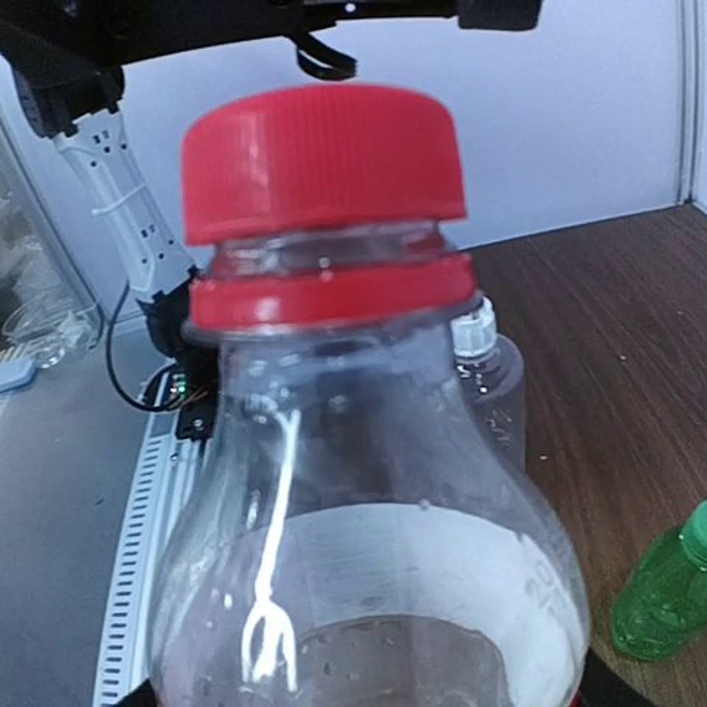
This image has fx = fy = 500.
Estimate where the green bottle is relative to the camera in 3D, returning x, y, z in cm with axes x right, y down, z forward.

[15.5, 12.5, 20.2]

